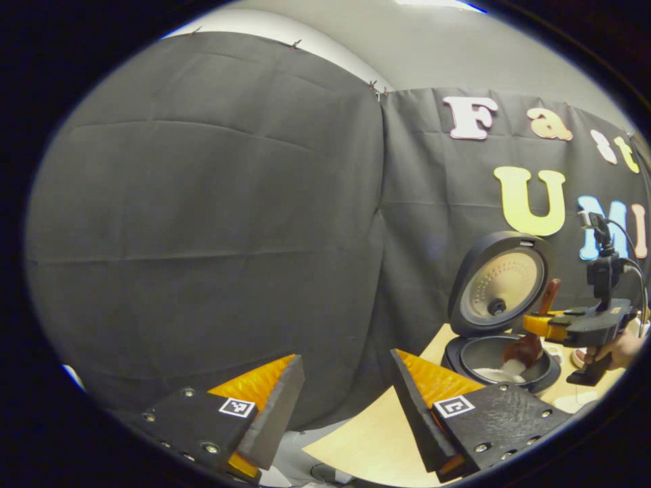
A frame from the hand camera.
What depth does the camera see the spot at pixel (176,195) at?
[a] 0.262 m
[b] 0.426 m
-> [b]
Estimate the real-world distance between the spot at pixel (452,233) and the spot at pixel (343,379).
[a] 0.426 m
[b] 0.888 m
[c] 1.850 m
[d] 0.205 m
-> [b]
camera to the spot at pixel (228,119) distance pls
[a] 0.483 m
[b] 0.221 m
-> [a]
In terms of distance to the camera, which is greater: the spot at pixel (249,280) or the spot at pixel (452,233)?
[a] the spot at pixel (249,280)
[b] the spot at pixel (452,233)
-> [b]
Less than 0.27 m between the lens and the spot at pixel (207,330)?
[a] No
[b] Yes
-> [a]
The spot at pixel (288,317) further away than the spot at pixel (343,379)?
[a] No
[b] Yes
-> [a]
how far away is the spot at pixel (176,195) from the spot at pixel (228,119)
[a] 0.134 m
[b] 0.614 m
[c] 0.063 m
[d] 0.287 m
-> [d]
